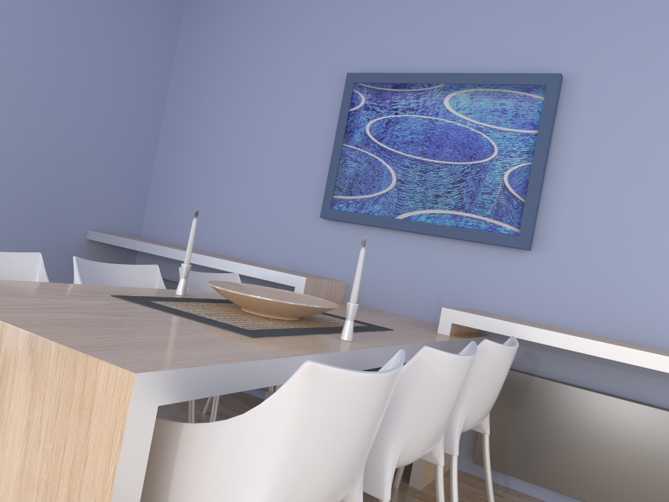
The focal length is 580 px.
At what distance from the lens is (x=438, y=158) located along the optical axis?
3.20 m

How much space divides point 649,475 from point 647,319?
26.9 inches

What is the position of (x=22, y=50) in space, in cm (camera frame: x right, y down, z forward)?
(-184, -119, 342)

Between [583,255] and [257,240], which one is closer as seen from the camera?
[583,255]

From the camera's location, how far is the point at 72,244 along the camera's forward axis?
3911mm

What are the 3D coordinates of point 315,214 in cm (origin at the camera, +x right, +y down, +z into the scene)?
(-12, -23, 364)

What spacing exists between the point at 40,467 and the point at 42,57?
3146 mm

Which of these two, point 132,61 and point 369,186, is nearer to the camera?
point 369,186

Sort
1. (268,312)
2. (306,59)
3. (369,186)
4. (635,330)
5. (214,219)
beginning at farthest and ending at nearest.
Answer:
(214,219)
(306,59)
(369,186)
(635,330)
(268,312)

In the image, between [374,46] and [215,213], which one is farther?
[215,213]

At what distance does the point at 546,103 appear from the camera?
293 centimetres

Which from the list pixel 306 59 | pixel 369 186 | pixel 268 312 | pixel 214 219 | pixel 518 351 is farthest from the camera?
pixel 214 219

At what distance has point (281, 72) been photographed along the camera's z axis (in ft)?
12.7

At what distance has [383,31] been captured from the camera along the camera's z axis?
3.53m

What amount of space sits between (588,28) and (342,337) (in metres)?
2.16

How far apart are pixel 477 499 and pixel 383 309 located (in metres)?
1.11

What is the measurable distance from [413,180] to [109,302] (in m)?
1.96

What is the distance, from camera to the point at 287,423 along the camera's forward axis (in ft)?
3.44

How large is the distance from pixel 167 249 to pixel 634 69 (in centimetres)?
276

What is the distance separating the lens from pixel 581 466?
106 inches

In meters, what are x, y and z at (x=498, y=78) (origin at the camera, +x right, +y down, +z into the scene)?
(0.87, -0.92, 3.07)

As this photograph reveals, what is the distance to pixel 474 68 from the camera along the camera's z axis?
3216mm

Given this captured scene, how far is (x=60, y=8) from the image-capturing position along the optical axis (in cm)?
358
